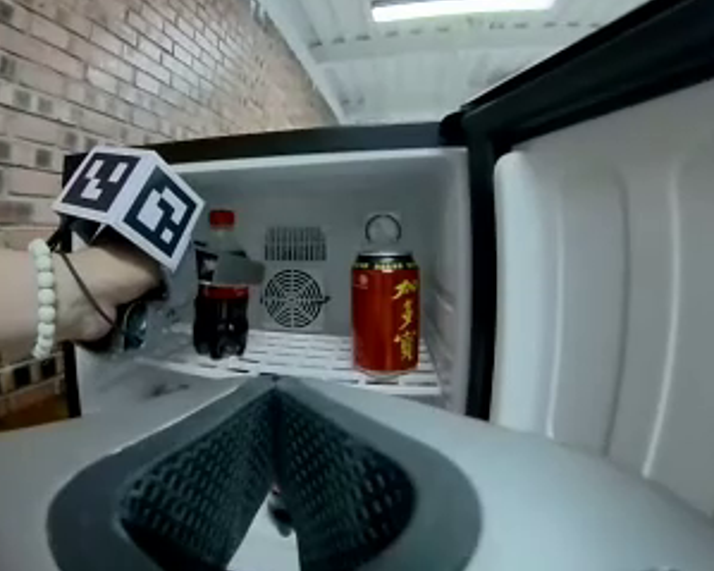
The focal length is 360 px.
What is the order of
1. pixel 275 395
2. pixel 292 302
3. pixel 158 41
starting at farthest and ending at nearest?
pixel 158 41 → pixel 292 302 → pixel 275 395

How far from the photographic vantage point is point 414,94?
12.126ft

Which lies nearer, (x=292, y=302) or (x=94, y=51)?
(x=292, y=302)

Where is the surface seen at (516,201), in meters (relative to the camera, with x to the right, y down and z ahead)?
(0.086, -0.041, 0.185)

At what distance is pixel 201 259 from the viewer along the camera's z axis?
0.965 feet

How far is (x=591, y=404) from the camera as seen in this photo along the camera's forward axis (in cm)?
16.6

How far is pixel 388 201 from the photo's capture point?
1.522 feet

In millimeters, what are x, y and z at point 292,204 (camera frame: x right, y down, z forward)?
(-86, -109, 475)

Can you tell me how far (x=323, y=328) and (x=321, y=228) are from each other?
0.444 feet

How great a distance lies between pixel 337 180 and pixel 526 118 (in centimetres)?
20.2

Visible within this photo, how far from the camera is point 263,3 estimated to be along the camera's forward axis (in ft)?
5.025

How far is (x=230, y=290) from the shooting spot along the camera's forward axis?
0.350m

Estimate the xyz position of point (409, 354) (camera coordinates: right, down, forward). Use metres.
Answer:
(0.049, 0.065, 0.346)

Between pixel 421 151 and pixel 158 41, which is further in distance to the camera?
pixel 158 41

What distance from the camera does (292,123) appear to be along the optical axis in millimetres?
2173

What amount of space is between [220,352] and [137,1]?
1.062 m

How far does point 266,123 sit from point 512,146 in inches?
72.29

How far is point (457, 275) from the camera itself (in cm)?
27.9

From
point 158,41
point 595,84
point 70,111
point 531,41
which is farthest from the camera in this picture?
point 531,41

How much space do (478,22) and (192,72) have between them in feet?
8.326

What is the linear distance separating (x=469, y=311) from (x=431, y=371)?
104 mm

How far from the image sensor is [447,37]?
2.610m

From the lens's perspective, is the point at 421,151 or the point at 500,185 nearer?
the point at 500,185
